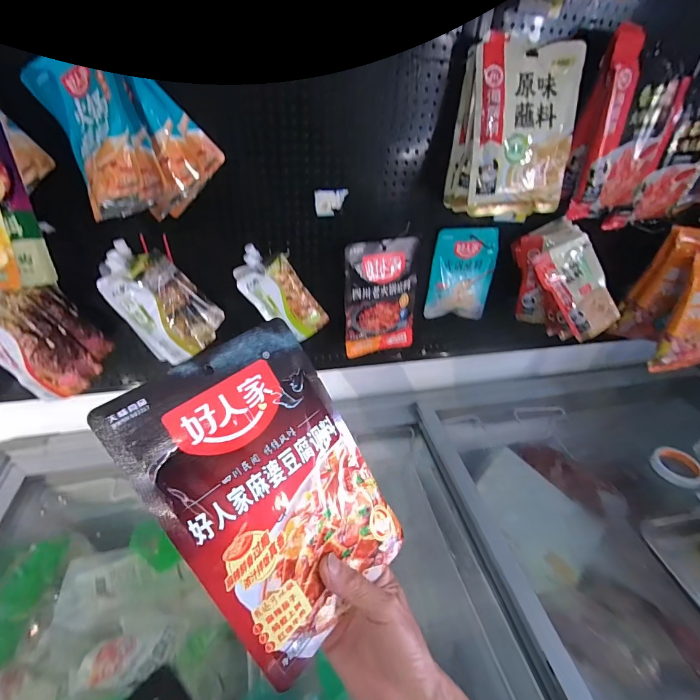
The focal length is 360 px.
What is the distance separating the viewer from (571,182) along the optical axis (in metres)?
0.63

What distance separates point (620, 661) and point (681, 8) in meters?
1.02

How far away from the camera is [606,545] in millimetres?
769

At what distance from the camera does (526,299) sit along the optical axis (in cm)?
74.7

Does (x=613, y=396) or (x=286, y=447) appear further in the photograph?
(x=613, y=396)

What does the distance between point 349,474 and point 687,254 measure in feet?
2.66

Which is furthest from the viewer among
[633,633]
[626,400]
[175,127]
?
[626,400]

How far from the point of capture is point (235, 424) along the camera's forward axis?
0.926ft

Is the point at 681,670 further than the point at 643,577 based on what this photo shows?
No

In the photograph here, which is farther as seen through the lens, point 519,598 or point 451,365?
point 451,365

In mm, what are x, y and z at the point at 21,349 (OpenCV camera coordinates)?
(-460, 0, 516)

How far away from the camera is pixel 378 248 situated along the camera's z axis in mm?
652

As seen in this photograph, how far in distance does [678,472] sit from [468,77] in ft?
2.77

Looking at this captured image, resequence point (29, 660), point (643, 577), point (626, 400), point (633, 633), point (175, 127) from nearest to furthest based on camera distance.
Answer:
point (175, 127) < point (29, 660) < point (633, 633) < point (643, 577) < point (626, 400)

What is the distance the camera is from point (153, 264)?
536 millimetres

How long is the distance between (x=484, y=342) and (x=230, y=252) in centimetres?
62.2

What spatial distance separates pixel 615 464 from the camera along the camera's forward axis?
1230 millimetres

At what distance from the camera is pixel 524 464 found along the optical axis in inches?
35.31

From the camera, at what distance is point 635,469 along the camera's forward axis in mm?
1183

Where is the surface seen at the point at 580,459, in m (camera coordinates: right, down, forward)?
(0.844, 0.404, 1.308)

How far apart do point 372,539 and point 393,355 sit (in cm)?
54.3

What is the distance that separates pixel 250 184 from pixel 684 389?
1.29 meters

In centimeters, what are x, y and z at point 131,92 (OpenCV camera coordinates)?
(-25.3, -29.7, 43.8)
